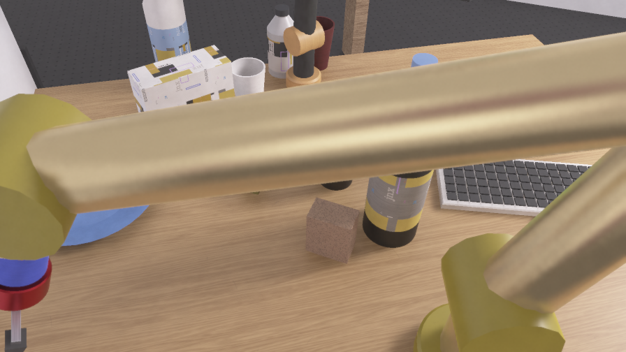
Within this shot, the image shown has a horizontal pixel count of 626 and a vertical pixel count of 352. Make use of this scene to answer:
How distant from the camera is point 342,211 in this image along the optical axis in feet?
2.312

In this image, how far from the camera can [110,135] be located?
15.10 inches

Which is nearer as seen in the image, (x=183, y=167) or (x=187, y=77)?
(x=183, y=167)

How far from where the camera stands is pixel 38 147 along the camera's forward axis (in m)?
0.396

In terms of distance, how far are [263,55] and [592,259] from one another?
2593 millimetres

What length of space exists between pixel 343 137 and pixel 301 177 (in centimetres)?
4.7

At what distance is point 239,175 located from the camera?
368mm

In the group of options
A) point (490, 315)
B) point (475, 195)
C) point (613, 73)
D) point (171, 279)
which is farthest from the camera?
point (475, 195)

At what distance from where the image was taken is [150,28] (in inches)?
37.01

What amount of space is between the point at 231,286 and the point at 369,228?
228mm

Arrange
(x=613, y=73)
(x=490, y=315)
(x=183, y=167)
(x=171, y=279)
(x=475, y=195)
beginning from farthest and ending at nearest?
(x=475, y=195), (x=171, y=279), (x=490, y=315), (x=183, y=167), (x=613, y=73)

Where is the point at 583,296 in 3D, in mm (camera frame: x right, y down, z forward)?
(395, 176, 711)

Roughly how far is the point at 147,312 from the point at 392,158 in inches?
18.87

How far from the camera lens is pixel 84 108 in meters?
0.993

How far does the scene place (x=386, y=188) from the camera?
68.0 cm

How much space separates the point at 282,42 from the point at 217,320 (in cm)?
60.4

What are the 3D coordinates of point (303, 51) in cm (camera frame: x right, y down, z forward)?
(-1.9, -24.9, 97.1)

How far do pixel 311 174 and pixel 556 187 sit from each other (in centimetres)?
64.1

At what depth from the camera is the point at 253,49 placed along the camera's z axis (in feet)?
9.446

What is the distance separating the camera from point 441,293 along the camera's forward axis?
0.708 m

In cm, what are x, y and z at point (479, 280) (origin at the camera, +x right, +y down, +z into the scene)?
(17.3, 10.9, 50.5)

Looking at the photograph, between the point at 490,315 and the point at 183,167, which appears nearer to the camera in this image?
the point at 183,167

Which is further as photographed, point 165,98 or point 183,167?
point 165,98
